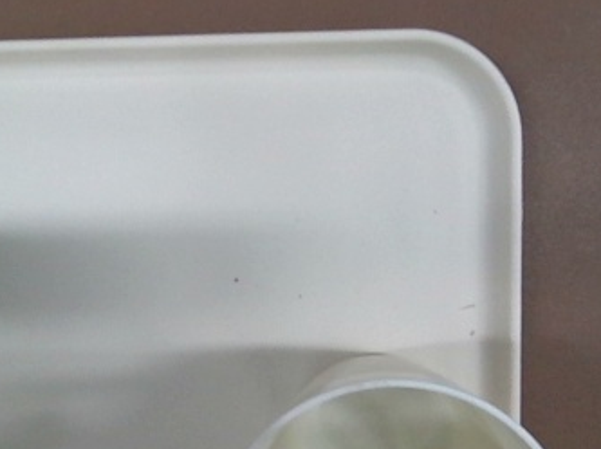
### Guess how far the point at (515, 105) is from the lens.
8.5 inches

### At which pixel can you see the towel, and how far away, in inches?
I'd need a view that shows the towel, and this one doesn't.

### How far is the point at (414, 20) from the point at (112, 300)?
5.3 inches

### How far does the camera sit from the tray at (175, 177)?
9.0 inches

